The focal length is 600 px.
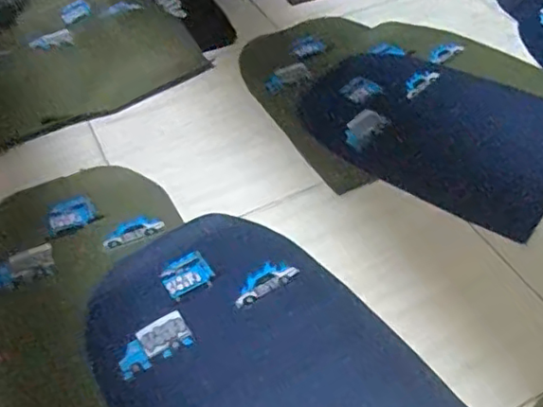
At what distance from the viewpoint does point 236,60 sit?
1.11m

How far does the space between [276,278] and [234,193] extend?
0.611 ft

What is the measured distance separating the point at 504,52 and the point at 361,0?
33.5cm

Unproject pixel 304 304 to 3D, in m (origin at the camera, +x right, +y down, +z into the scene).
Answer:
(0.041, 0.125, 0.740)

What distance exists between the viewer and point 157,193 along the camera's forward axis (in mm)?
876

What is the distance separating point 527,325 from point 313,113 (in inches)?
19.01

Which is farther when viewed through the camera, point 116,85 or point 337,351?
point 116,85

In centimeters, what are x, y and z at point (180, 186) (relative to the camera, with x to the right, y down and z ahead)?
(-13.5, -2.5, 89.6)

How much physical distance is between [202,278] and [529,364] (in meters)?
0.40

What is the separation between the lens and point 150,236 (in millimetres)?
851

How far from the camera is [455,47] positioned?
108.2 cm

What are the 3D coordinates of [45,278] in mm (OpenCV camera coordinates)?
(-304, 101, 823)

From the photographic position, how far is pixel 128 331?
744 millimetres

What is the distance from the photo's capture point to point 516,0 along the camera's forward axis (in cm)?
117.9

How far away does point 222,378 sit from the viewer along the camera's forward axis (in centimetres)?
69.8

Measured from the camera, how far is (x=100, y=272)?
82.0cm

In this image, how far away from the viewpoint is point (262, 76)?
107.1 cm

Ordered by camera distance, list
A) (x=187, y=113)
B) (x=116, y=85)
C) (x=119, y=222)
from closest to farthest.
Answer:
(x=119, y=222) → (x=187, y=113) → (x=116, y=85)

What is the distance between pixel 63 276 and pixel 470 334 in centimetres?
53.3

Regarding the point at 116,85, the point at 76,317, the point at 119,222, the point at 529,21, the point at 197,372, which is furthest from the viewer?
the point at 116,85

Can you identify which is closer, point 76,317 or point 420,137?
point 76,317

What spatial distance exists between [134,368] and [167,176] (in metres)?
0.31

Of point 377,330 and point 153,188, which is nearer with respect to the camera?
point 377,330
